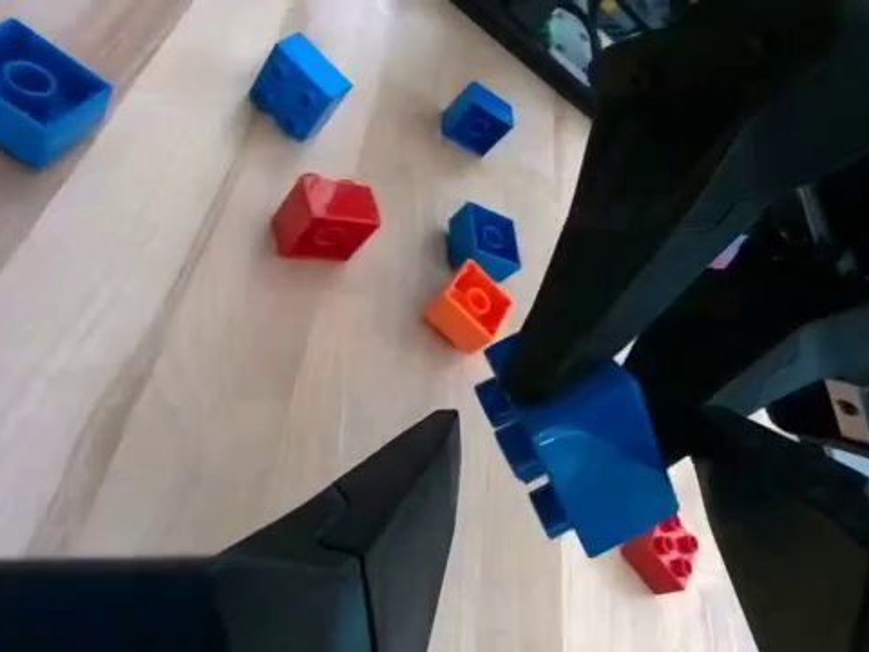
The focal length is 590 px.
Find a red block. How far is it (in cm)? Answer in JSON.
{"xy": [326, 220], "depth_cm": 22.7}
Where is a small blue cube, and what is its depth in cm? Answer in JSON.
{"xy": [480, 115], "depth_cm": 34.1}
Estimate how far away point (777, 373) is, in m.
0.12
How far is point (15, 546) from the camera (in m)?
0.15
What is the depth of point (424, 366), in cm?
26.9
